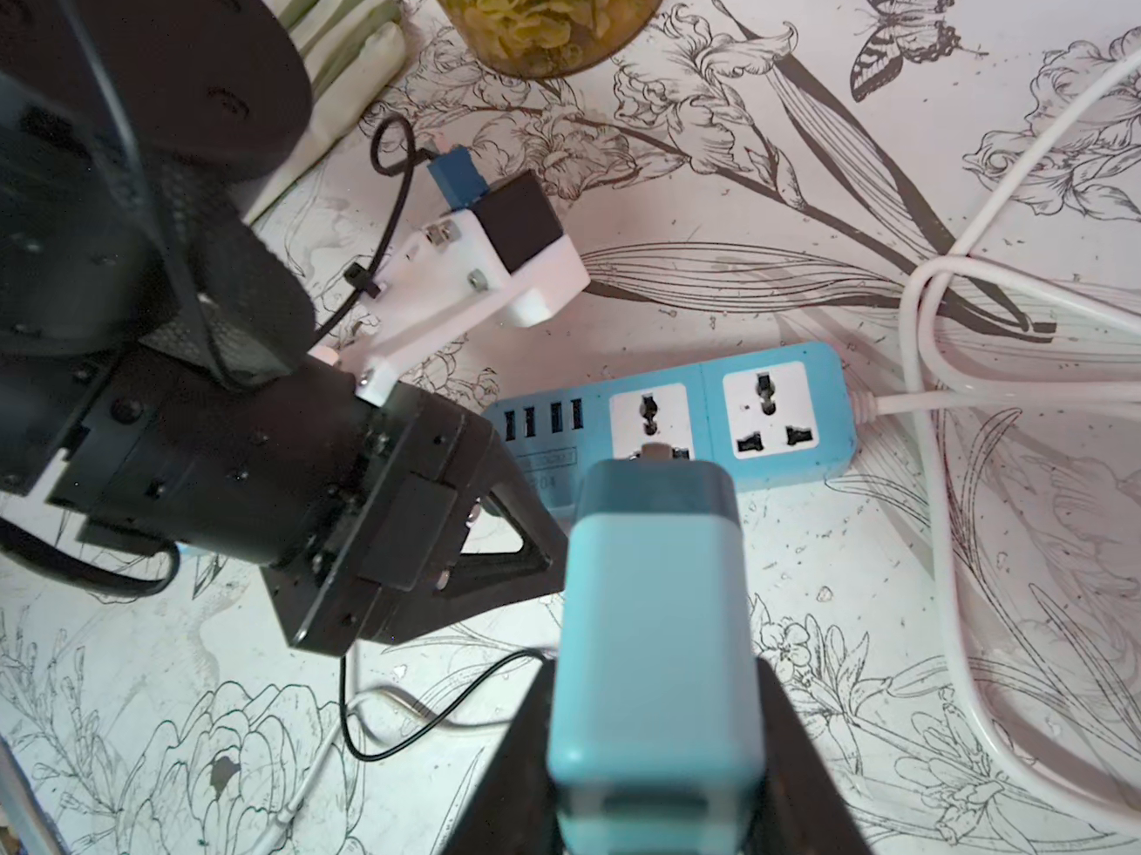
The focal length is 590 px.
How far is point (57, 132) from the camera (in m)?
0.084
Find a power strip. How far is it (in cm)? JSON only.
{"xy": [751, 411], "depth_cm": 23.8}
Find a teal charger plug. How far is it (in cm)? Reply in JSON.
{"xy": [653, 746], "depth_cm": 6.7}
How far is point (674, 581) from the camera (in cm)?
7.9
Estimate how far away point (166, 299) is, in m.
0.117
